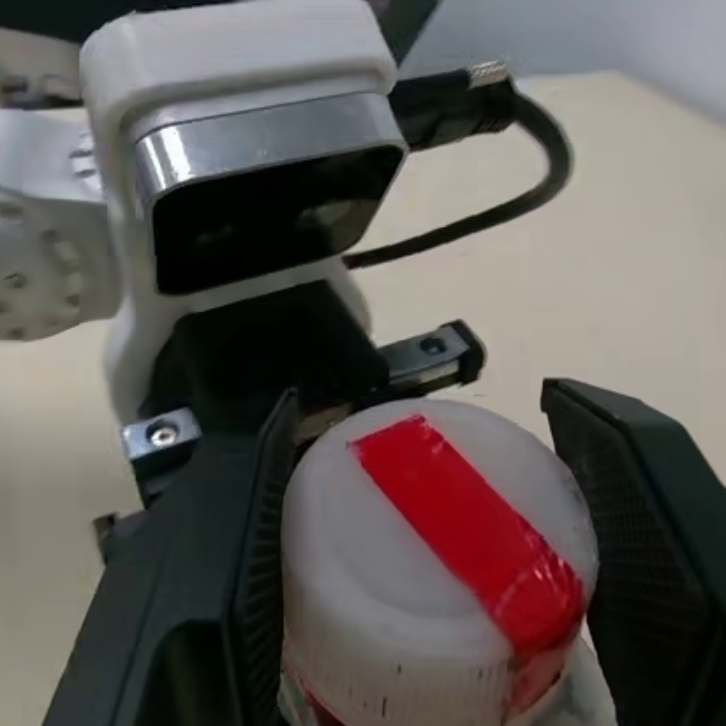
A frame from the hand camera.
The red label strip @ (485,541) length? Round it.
3 centimetres.
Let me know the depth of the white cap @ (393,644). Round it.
7 centimetres.
